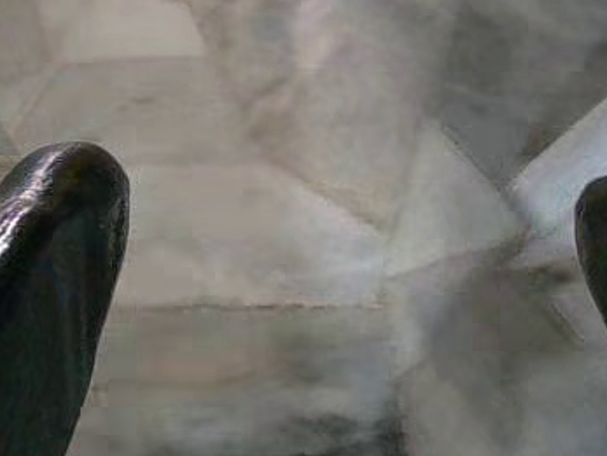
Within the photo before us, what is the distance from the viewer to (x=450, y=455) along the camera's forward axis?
70.3 cm

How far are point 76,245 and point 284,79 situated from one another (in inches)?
28.51

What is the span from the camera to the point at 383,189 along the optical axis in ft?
2.50

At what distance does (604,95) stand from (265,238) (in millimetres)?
442

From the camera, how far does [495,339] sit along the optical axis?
0.73m

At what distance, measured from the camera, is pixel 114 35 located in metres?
0.79

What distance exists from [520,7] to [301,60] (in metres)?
0.28

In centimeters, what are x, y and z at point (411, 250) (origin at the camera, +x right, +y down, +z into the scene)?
(11.4, 2.3, 74.9)

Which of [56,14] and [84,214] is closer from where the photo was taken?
[84,214]

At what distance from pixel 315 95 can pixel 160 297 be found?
0.908 feet

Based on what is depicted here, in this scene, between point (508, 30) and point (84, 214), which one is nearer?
point (84, 214)

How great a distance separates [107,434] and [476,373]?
361 mm

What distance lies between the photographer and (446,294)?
740mm

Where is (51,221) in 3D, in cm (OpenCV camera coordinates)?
(-2.7, -0.1, 7.6)

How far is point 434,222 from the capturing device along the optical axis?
29.88 inches

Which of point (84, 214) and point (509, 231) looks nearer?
point (84, 214)

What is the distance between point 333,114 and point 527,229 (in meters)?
0.25

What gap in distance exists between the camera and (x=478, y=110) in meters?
0.80

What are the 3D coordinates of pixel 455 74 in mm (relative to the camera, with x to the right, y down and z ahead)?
(178, -180, 811)

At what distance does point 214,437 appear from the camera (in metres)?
0.69

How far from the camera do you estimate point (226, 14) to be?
2.627 feet
